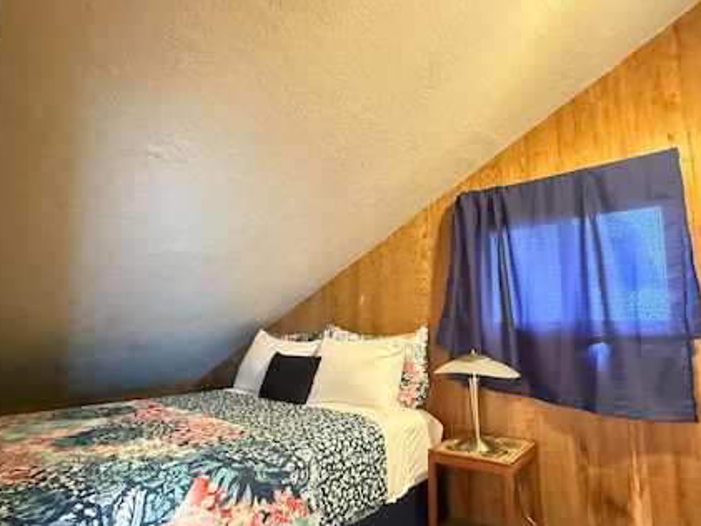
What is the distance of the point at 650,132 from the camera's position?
192cm

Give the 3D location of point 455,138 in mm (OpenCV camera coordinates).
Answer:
(529, -614, 2153)

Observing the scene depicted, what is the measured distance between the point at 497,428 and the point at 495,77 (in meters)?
1.72

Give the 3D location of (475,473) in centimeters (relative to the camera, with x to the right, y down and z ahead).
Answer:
(68, 113, 231)

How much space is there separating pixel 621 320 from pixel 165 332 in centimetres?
252

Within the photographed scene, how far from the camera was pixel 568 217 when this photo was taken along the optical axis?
203 cm

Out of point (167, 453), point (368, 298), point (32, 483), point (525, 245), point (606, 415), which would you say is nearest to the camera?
point (32, 483)

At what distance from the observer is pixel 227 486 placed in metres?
1.40

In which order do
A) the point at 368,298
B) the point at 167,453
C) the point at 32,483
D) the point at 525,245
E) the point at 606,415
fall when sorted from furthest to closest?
the point at 368,298 → the point at 525,245 → the point at 606,415 → the point at 167,453 → the point at 32,483

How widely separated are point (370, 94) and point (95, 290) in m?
1.61

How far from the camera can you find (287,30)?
4.53 ft

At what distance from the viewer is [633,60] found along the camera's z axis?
2007 millimetres

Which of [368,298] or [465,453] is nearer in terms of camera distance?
[465,453]

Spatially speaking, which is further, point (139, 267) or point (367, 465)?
point (139, 267)

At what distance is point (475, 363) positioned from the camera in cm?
201

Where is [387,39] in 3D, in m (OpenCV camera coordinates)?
(0.13, -0.76, 1.50)

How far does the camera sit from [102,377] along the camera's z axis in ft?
9.91

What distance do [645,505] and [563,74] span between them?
1.95m

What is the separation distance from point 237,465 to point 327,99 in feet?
4.31

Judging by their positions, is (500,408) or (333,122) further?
(500,408)

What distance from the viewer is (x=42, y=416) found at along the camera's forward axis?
2157 millimetres

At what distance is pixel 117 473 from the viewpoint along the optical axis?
1350 mm

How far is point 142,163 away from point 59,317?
1150 millimetres
